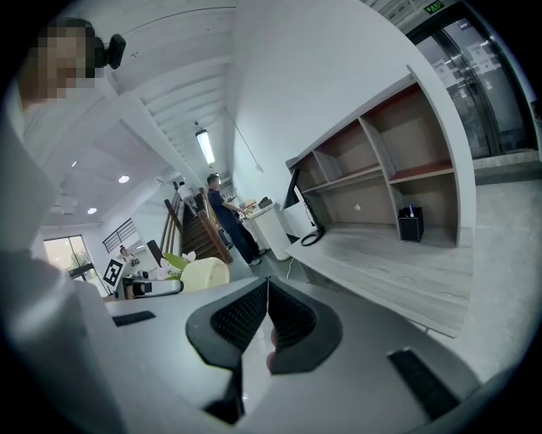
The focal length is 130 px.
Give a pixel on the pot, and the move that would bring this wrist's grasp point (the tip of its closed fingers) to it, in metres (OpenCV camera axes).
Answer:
[203,274], offset (-0.126, 0.060, 0.114)

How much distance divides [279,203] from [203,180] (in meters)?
3.244

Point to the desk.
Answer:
(398,264)

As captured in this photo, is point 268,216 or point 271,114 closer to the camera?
point 271,114

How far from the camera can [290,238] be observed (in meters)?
2.246

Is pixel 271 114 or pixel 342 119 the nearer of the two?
pixel 342 119

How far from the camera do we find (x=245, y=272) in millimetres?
1949

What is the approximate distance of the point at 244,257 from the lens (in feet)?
6.924

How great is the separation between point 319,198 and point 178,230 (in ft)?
15.247

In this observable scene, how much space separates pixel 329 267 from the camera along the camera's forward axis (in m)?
0.574

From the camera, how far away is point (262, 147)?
1.520 m

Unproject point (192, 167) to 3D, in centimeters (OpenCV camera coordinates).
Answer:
(-219.9, -136.1, 310.2)

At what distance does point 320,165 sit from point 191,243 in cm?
394.6

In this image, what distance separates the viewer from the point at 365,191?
63.4 cm

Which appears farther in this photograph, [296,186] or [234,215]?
[234,215]

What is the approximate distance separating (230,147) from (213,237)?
2074 millimetres

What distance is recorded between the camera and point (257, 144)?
5.112ft

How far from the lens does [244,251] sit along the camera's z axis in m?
2.100

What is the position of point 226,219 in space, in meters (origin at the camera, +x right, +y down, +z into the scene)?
(-0.734, 0.045, 2.006)
